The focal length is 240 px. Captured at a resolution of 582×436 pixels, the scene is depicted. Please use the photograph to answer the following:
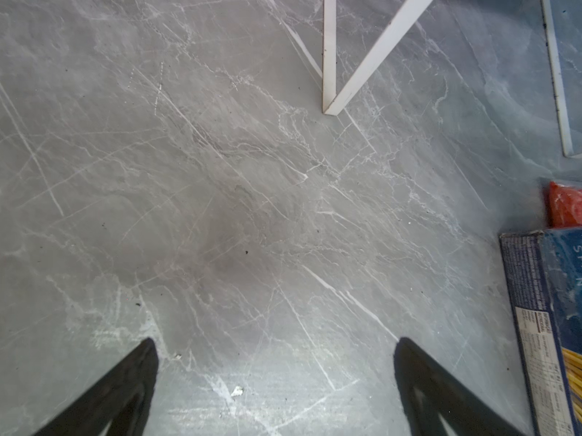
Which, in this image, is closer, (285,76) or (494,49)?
(285,76)

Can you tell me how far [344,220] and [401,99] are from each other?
12.7cm

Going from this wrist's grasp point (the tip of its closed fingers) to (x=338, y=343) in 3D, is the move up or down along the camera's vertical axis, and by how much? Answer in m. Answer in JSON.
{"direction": "down", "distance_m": 0.039}

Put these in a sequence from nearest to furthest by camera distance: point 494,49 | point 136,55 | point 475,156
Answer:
point 136,55 → point 475,156 → point 494,49

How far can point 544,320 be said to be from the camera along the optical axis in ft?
0.70

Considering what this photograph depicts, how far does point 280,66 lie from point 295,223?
126mm

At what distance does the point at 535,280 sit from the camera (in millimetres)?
217

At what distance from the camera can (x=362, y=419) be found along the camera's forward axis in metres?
0.19

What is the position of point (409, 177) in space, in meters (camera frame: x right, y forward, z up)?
(0.106, 0.227, 0.035)

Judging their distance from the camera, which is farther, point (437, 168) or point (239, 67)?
point (437, 168)

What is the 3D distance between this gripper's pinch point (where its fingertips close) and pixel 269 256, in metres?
0.09

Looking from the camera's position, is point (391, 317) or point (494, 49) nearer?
point (391, 317)

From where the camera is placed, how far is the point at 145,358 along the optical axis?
0.272 ft

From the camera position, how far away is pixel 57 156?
6.03 inches

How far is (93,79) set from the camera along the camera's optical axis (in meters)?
0.17

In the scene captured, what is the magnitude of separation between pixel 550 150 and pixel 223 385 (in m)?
0.39

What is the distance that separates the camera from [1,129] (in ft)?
0.48

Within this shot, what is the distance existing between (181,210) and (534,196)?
1.120 feet

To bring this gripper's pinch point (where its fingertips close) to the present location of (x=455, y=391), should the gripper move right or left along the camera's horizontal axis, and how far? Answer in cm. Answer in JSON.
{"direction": "right", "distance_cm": 5.2}

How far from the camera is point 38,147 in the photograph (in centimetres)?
15.1

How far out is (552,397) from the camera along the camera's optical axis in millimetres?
210

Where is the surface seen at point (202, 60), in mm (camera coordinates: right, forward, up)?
(-70, 188, 117)

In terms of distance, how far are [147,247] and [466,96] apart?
322 millimetres

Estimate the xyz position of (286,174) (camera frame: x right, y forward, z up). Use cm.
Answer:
(-0.4, 19.5, 3.2)

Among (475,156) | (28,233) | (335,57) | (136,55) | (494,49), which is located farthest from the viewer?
(494,49)

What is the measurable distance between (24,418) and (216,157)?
0.18 m

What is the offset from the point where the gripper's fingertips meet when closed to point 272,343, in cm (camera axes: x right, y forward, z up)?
(-0.8, 8.2, -3.4)
